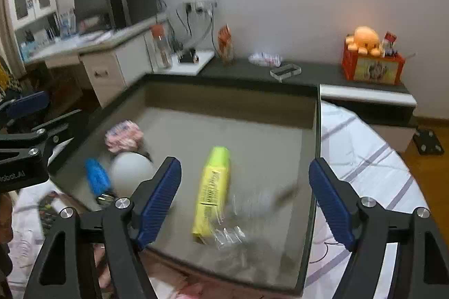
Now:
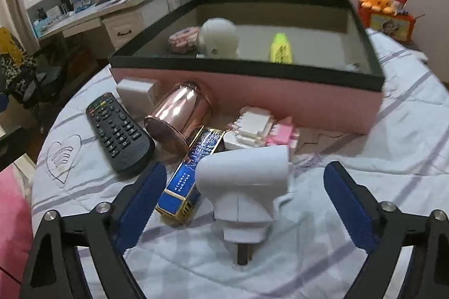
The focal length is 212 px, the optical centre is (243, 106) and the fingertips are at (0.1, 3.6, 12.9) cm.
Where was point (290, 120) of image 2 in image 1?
[200, 286]
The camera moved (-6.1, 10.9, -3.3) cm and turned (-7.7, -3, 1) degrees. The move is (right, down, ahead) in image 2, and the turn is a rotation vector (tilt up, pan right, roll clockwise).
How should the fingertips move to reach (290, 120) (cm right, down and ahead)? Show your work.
Match in image 1: (200, 286)
Lens distortion: too large to triangulate
Estimated depth ≈ 16.6 cm
Right of the camera = (x − centre x) × depth ÷ focal length = (290 − 243) × 16.6 ÷ 212 = 3.7 cm
Down from the camera = (y − centre y) × depth ÷ focal length = (120 − 106) × 16.6 ÷ 212 = 1.1 cm
From the fingertips = (right, down, depth) − fingertips = (3.7, 1.1, 16.6) − (0.1, 3.6, 12.9) = (3.6, -2.5, 3.7) cm
Would the fingertips close on that exact spot? no
